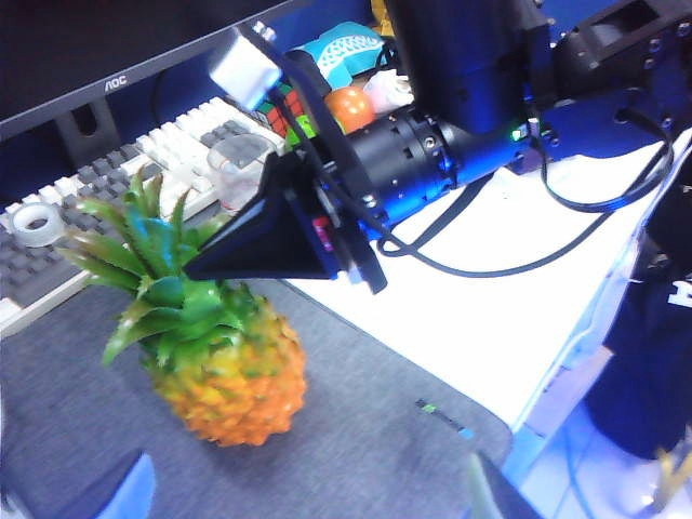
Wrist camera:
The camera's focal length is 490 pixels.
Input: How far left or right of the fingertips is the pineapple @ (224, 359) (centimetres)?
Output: Approximately 7.4 cm left.
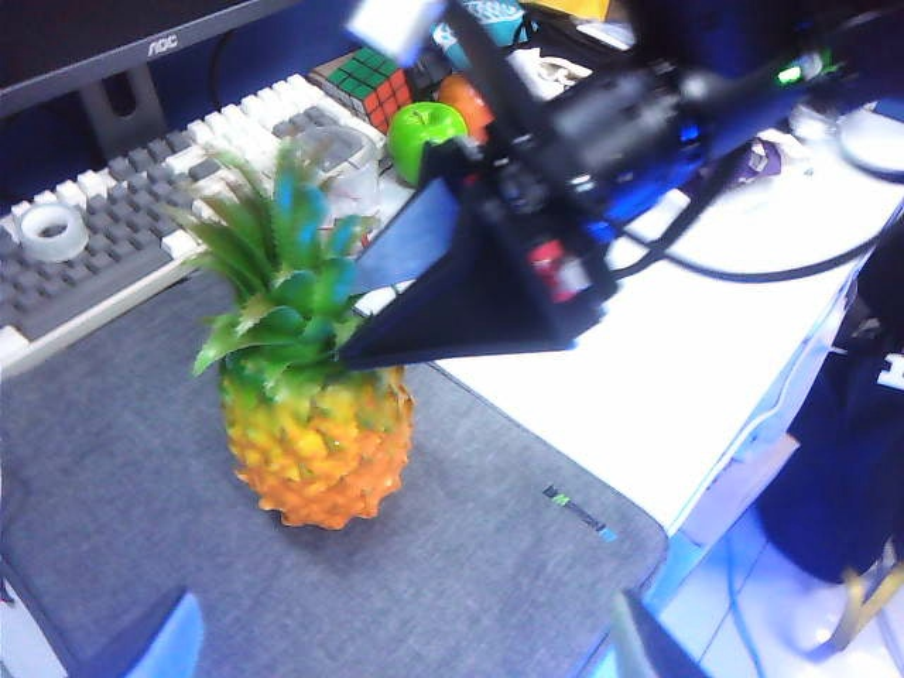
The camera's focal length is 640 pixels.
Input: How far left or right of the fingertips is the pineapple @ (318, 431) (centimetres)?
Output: Approximately 6.2 cm left.
